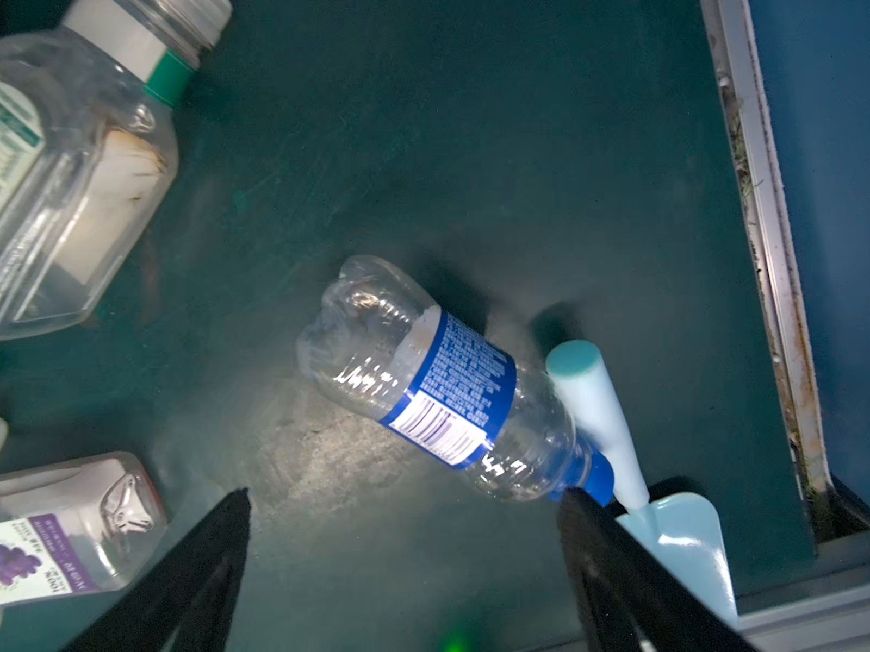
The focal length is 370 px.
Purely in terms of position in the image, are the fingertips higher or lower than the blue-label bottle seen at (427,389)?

lower

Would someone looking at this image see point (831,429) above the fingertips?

yes

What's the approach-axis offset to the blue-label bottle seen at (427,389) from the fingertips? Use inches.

2.0 in

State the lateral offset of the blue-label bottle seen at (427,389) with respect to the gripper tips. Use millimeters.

13 mm right

